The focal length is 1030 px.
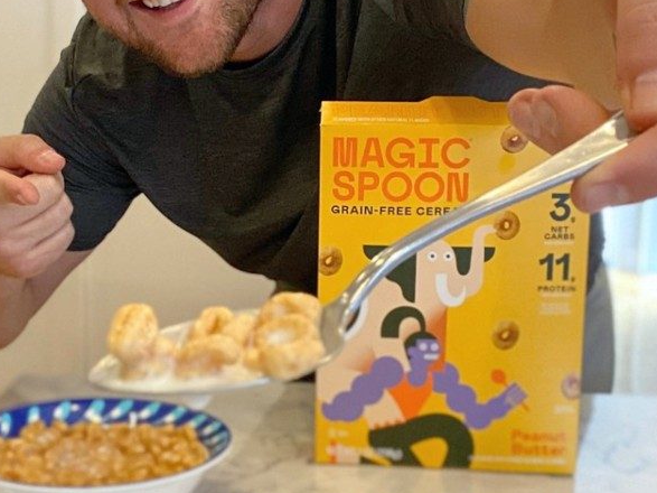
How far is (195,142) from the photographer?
1.09 metres

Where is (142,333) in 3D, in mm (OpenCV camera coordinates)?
(-150, 70, 827)

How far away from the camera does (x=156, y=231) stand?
1546 millimetres

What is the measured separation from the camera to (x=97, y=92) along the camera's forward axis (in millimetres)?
1091

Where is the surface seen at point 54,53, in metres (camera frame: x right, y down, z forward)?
(-0.41, -0.29, 1.54)

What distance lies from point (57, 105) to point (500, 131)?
50 cm

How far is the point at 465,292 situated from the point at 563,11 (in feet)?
1.32

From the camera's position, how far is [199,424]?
0.97 m

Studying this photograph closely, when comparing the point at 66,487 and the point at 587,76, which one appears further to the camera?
the point at 66,487

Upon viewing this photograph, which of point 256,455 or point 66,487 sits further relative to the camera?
point 256,455

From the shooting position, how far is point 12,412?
0.97m

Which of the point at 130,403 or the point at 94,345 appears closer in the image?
the point at 130,403

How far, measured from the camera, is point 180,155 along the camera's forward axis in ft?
3.62

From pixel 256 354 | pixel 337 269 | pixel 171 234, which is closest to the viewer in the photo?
pixel 256 354

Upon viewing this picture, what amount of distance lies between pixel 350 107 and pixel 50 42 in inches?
29.9

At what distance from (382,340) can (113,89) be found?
1.28ft

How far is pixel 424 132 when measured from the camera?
93 centimetres

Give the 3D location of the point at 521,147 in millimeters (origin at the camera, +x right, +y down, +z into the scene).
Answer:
(172, -89, 932)

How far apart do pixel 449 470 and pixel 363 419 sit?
9 cm

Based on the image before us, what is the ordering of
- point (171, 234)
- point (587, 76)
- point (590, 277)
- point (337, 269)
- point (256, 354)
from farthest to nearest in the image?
1. point (171, 234)
2. point (590, 277)
3. point (337, 269)
4. point (256, 354)
5. point (587, 76)

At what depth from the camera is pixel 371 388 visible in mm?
986

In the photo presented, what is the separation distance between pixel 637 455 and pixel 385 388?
0.26m

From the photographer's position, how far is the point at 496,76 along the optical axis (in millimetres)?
976
